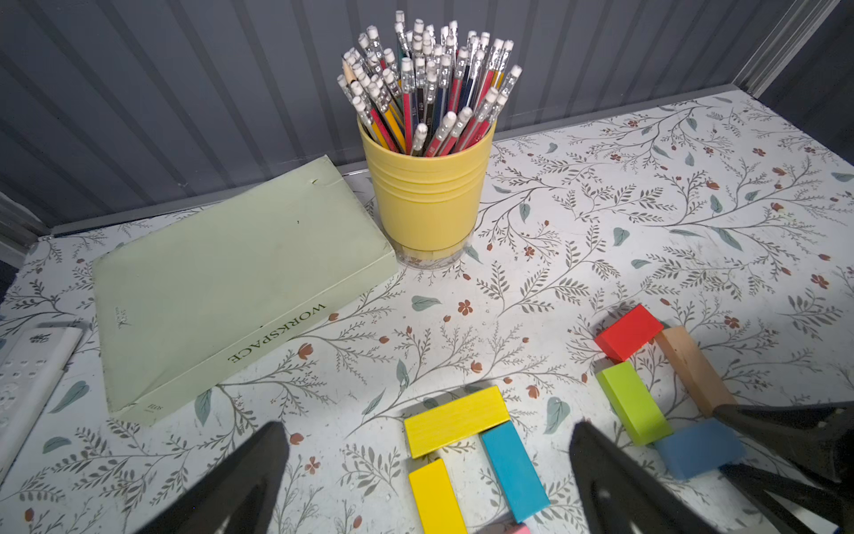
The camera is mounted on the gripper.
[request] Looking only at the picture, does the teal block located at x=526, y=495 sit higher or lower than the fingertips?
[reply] lower
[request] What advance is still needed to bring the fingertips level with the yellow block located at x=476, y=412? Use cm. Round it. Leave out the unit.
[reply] 12
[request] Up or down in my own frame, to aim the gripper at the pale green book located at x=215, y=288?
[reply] down
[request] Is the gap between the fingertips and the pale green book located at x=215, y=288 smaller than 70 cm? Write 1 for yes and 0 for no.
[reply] 1
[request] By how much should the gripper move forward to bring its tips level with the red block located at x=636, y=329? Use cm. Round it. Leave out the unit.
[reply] 18
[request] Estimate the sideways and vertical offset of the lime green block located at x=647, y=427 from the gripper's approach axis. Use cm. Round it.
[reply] right by 19 and down by 14
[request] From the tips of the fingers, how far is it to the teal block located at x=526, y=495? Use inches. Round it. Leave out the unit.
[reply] 8
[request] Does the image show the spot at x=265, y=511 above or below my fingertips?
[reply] below
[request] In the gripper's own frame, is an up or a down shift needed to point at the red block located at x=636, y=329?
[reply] down
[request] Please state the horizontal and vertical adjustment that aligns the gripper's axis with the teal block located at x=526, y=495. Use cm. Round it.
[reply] right by 8 and down by 17
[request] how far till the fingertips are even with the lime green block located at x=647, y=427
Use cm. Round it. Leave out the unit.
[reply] 11
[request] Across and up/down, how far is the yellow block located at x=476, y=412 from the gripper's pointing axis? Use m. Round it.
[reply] right by 0.04 and down by 0.14
